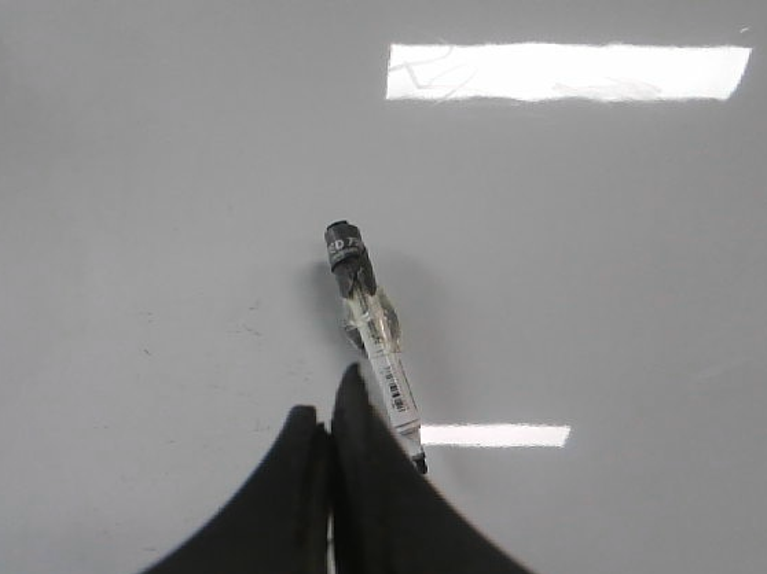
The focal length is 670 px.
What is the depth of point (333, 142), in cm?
39.9
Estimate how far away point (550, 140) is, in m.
0.407
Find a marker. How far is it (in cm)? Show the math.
Position in the image: (370, 323)
Edges: (328, 227), (420, 434)
Apparent span = √((420 - 328)² + (434 - 227)²) = 227 px
True span ≈ 11.8 cm
Distance from the camera = focal length × true span / apparent span = 670 × 11.8 / 227 = 34.8 cm
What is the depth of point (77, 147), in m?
0.388
